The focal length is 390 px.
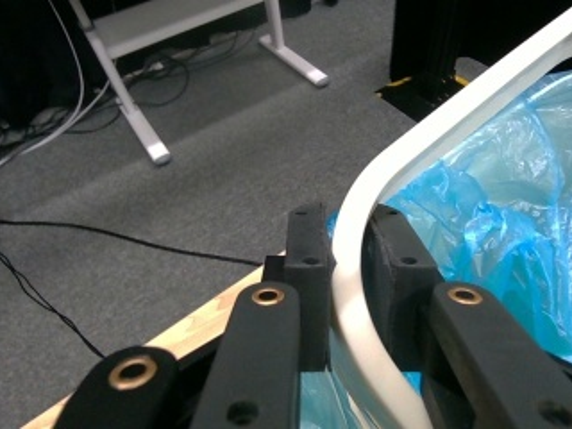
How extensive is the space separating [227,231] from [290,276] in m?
1.197

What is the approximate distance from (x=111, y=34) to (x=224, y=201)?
30.06 inches

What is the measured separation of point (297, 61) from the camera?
5.692 feet

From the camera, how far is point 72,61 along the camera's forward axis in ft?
5.255

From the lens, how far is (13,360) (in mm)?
1082

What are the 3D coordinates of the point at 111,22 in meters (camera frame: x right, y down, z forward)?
(-0.631, -0.698, 1.435)

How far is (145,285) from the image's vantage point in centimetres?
117.7

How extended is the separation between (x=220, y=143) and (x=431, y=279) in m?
1.488

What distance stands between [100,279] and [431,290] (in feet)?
4.233

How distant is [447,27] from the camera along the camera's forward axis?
4.083 feet

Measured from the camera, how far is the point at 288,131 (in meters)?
1.511

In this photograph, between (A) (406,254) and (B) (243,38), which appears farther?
(B) (243,38)

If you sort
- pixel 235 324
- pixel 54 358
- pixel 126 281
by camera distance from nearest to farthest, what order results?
pixel 235 324 < pixel 54 358 < pixel 126 281

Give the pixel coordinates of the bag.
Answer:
(551, 222)

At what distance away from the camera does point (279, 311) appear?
67mm

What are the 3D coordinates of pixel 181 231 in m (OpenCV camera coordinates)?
(-0.338, 0.055, 1.280)

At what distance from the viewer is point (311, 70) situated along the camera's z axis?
1.679m
